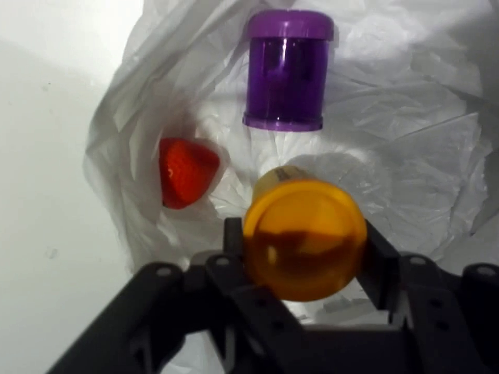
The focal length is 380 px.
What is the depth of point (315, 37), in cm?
18.4
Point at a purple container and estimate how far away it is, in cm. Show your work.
Pixel: (291, 34)
Edges: (249, 68), (326, 72)
Size in pixels = √((326 − 249)² + (72 − 68)²) = 77 px
Actual size ≈ 4.0 cm
Distance from the camera = focal length × actual size ÷ size in pixels = 380 × 4.0 ÷ 77 = 19.7 cm
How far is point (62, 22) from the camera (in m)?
0.23
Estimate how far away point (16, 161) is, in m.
0.27
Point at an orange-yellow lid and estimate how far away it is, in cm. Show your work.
Pixel: (305, 227)
Edges: (244, 239), (366, 239)
Size in pixels = 366 − 244 = 122 px
Actual size ≈ 4.7 cm
Distance from the camera = focal length × actual size ÷ size in pixels = 380 × 4.7 ÷ 122 = 14.6 cm
